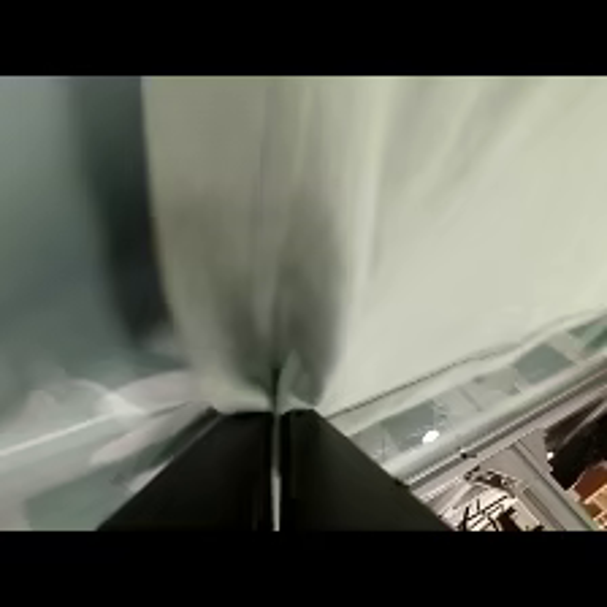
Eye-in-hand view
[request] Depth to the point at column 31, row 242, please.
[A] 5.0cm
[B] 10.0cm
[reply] B
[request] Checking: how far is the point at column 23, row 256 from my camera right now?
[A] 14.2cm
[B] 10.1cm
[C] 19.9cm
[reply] B
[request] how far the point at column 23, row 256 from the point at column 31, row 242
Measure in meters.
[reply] 0.003m
